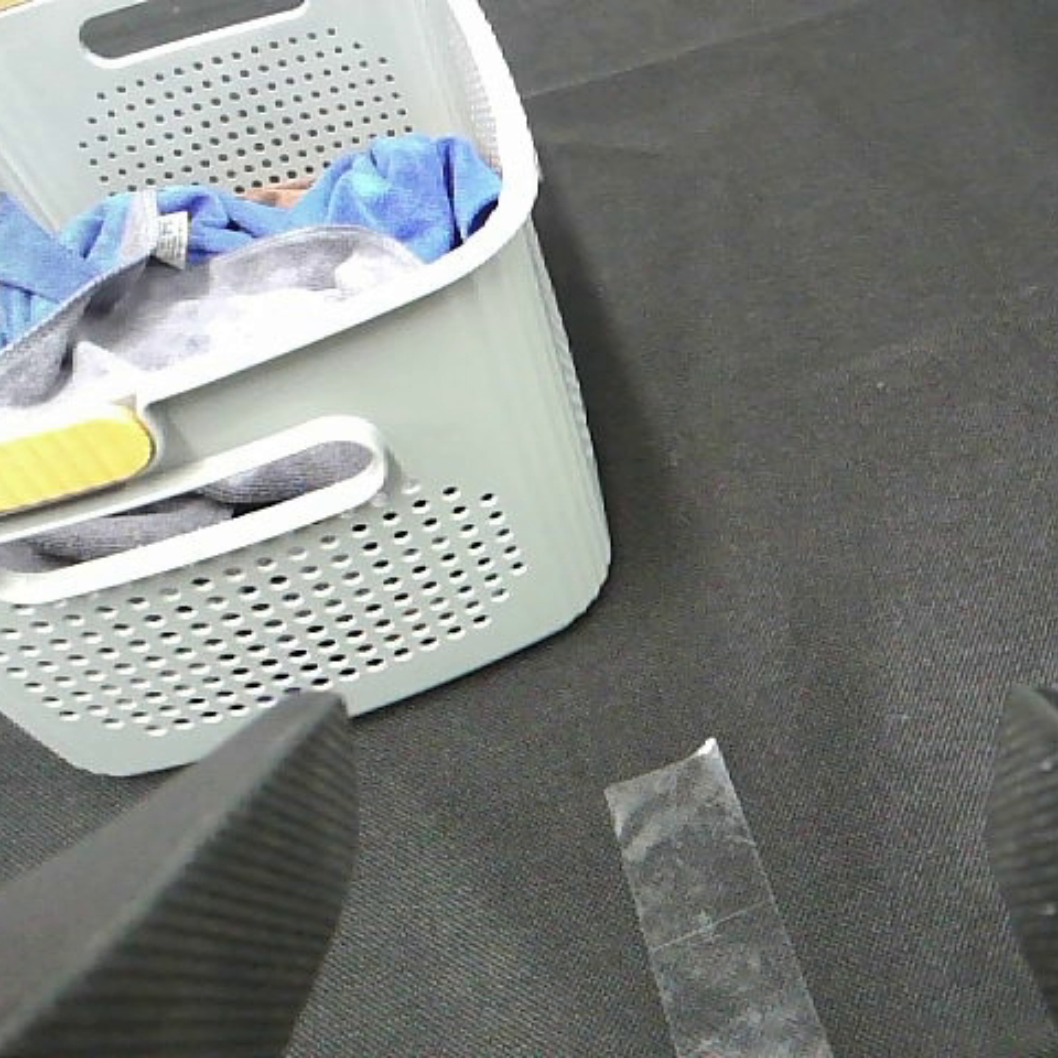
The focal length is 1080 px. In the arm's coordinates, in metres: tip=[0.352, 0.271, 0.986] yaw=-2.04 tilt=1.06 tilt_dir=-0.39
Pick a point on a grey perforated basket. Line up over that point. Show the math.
Grey perforated basket: at (347, 596)
Going straight down, the gripper lands: below the image
Error right in the image ~ -0.135 m
Error up in the image ~ 0.157 m
Image right, in the arm's axes = (cos(yaw), sin(yaw)) = (cos(-2.04), sin(-2.04)) = (-0.452, -0.892)
Image up, in the arm's axes = (-sin(yaw), cos(yaw)) = (0.892, -0.452)
Move = error right * image right + error up * image up = -0.135 * (-0.452, -0.892) + 0.157 * (0.892, -0.452) = (0.201, 0.049) m
New position = tip + move = (0.352, 0.271) + (0.201, 0.049) = (0.553, 0.320) m
Length of the move = sqrt(0.201**2 + 0.049**2) = 0.207 m
Already lined up (within 0.02 m)? 0.207 >= 0.02, so no
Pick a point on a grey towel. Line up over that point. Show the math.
Grey towel: at (230, 303)
Going straight down, the gripper lands: below the image
Error right in the image ~ -0.212 m
Error up in the image ~ 0.308 m
Image right, in the arm's axes = (cos(yaw), sin(yaw)) = (cos(-2.04), sin(-2.04)) = (-0.452, -0.892)
Image up, in the arm's axes = (-sin(yaw), cos(yaw)) = (0.892, -0.452)
Move = error right * image right + error up * image up = -0.212 * (-0.452, -0.892) + 0.308 * (0.892, -0.452) = (0.371, 0.050) m
New position = tip + move = (0.352, 0.271) + (0.371, 0.050) = (0.723, 0.321) m
Length of the move = sqrt(0.371**2 + 0.050**2) = 0.374 m
Already lined up (within 0.02 m)? 0.374 >= 0.02, so no
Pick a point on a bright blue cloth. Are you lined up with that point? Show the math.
Bright blue cloth: at (413, 195)
Going straight down, the gripper lands: below the image
Error right in the image ~ -0.143 m
Error up in the image ~ 0.380 m
Image right, in the arm's axes = (cos(yaw), sin(yaw)) = (cos(-2.04), sin(-2.04)) = (-0.452, -0.892)
Image up, in the arm's axes = (-sin(yaw), cos(yaw)) = (0.892, -0.452)
Move = error right * image right + error up * image up = -0.143 * (-0.452, -0.892) + 0.380 * (0.892, -0.452) = (0.404, -0.044) m
New position = tip + move = (0.352, 0.271) + (0.404, -0.044) = (0.756, 0.227) m
Length of the move = sqrt(0.404**2 + (-0.044)**2) = 0.406 m
Lined up (within 0.02 m)? 0.406 >= 0.02, so no
